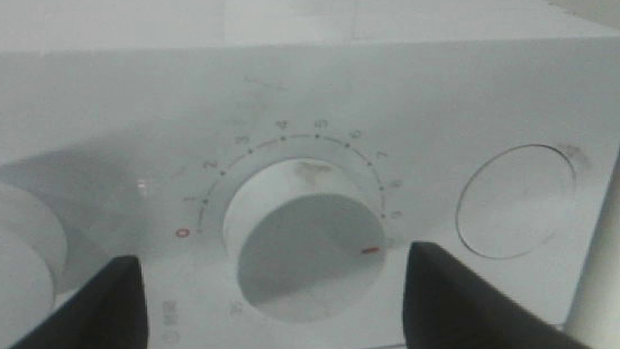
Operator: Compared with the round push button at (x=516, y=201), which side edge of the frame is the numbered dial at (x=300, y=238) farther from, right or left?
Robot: right
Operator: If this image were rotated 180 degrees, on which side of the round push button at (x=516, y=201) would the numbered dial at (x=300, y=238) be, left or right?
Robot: right
